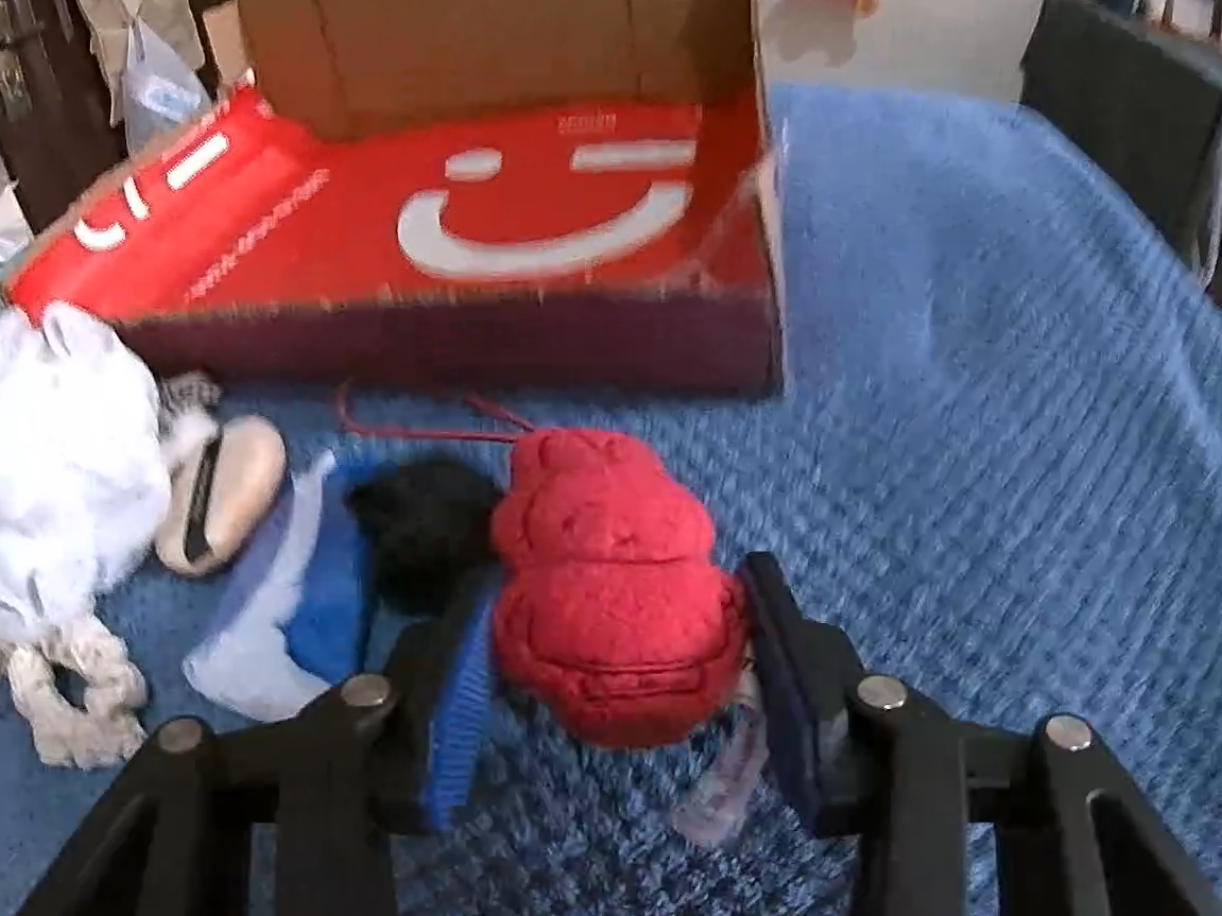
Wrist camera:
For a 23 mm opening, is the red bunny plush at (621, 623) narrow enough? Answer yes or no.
No.
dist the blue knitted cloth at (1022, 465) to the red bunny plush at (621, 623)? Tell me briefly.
Straight line: 119 mm.
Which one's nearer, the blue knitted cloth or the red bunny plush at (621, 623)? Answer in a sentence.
I'd say the red bunny plush.
